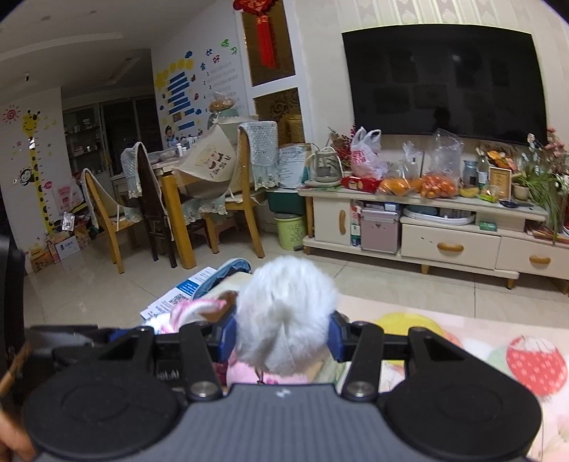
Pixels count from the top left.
- sensor-to-surface at (482, 204) distance (metres): 0.9
- distance camera to the surface at (299, 332) (metres): 0.1
- the surface at (496, 316) range from camera (metres): 0.8
- the surface at (224, 226) distance from viewpoint (metres): 1.9
- the surface at (340, 206) distance from lens (metres): 1.3
- camera-to-surface at (132, 302) distance (metres): 1.3
- depth of the surface at (156, 159) (metres): 1.5
